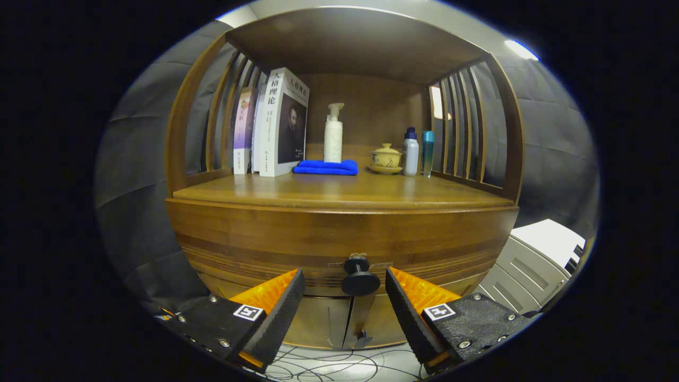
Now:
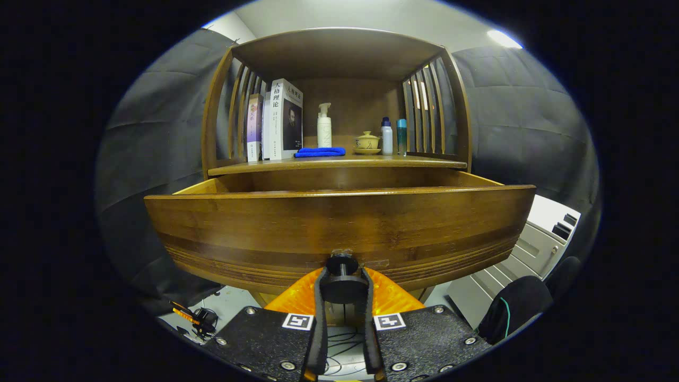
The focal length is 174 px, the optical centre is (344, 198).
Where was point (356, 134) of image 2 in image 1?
[372, 145]
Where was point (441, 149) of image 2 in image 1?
[478, 175]
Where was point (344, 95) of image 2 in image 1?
[359, 95]
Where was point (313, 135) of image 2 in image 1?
[319, 142]
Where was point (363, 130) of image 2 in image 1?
[381, 142]
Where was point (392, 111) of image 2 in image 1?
[416, 119]
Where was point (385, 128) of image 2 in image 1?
[410, 142]
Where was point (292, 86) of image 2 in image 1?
[295, 79]
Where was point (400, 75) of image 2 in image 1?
[428, 78]
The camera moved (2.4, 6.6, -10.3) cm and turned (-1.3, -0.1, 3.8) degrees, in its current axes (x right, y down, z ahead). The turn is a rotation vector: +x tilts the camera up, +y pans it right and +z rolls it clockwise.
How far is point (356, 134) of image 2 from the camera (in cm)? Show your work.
Same point in image 1: (372, 145)
Lens distortion: too large to triangulate
Estimated depth ≈ 57.9 cm
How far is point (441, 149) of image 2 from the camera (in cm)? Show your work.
Same point in image 1: (478, 175)
Lens distortion: too large to triangulate
Estimated depth ≈ 37.3 cm
